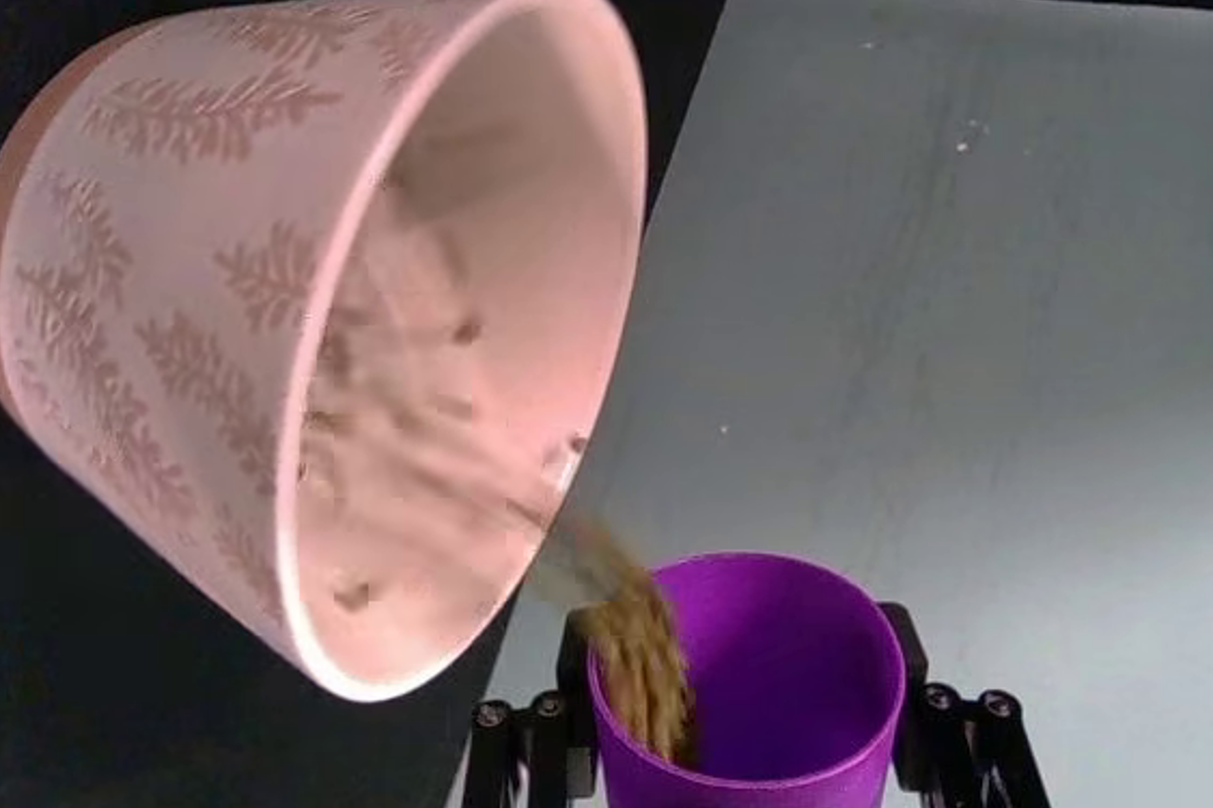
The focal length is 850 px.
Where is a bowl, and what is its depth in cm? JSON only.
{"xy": [173, 220], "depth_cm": 11.4}
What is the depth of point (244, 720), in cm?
24.9
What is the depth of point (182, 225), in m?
0.114
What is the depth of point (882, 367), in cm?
75.4
